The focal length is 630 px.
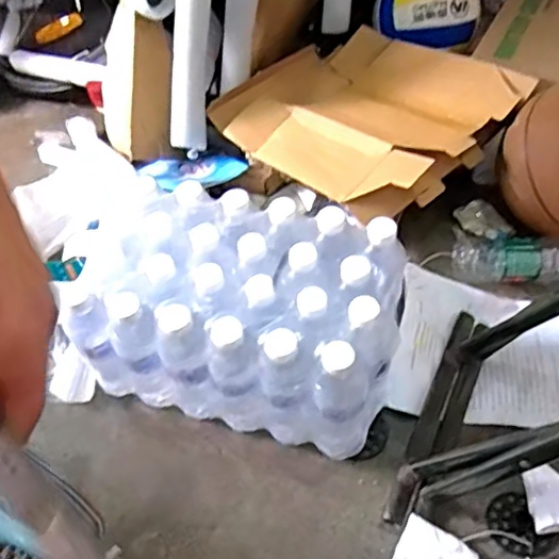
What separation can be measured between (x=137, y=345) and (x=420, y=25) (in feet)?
2.649

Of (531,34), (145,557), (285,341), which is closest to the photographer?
(285,341)

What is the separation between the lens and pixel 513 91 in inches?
37.84

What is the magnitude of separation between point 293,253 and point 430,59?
54.6cm

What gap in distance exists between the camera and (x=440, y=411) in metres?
0.824

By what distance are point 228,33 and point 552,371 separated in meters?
0.751

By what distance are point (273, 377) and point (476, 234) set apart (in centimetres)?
46.9

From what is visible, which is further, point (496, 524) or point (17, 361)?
point (496, 524)

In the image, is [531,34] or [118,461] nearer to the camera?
[118,461]

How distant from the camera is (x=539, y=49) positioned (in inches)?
43.21

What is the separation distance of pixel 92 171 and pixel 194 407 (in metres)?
0.456

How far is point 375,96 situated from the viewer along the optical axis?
108.6cm

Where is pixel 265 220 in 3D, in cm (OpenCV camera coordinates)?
(-1.7, -7.3, 78.7)

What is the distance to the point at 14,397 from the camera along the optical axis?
16.5 cm

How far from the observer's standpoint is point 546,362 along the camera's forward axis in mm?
856

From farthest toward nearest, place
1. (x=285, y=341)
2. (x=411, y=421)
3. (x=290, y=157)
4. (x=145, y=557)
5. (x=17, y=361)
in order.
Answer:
(x=290, y=157) > (x=411, y=421) > (x=145, y=557) > (x=285, y=341) > (x=17, y=361)

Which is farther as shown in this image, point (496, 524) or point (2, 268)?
point (496, 524)

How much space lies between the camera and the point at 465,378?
0.853m

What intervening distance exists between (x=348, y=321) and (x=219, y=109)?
0.532 meters

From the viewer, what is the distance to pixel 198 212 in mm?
800

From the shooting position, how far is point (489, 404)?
84.0 cm

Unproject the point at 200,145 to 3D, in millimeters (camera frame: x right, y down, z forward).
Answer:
(-132, -224, 1059)

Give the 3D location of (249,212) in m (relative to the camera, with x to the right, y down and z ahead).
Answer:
(-0.037, -0.082, 0.775)
